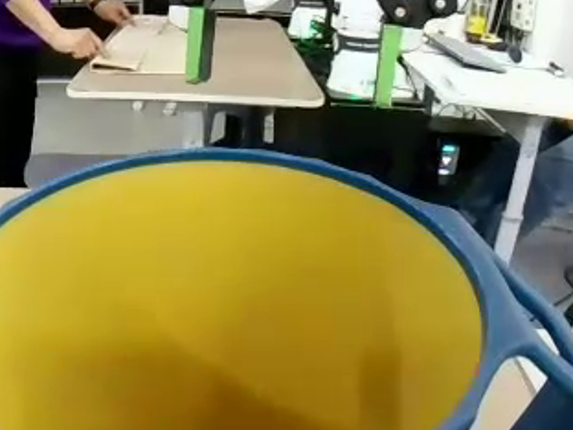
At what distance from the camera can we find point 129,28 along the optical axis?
2087mm

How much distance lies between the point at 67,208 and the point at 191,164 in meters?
0.024

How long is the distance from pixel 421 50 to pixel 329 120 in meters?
0.677

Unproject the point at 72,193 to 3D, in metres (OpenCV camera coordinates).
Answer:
(-0.036, -0.004, 0.110)

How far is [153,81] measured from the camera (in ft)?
5.009

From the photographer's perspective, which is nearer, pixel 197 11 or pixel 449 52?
pixel 197 11

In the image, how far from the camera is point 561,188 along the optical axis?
1.922m

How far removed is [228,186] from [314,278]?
24 millimetres

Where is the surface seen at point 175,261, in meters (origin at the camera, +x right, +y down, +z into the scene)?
(-0.021, 0.009, 0.125)

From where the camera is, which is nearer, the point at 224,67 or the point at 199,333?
the point at 199,333

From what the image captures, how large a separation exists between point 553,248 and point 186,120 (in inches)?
74.65

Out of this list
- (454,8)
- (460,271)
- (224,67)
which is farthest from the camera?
(224,67)

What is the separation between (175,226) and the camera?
12.3 centimetres

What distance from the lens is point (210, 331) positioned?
0.432 feet

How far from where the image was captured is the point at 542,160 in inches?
75.30

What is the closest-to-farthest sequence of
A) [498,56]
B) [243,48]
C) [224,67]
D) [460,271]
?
[460,271] < [224,67] < [243,48] < [498,56]

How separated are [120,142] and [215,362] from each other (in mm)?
3074

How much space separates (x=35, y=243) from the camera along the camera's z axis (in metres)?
0.105

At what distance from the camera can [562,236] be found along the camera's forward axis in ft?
9.863

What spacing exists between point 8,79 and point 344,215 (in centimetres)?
159.4

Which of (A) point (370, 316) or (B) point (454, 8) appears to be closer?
(A) point (370, 316)

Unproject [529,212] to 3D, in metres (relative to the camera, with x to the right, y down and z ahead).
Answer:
(0.766, -0.014, 1.999)

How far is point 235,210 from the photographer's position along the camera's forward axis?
123 millimetres
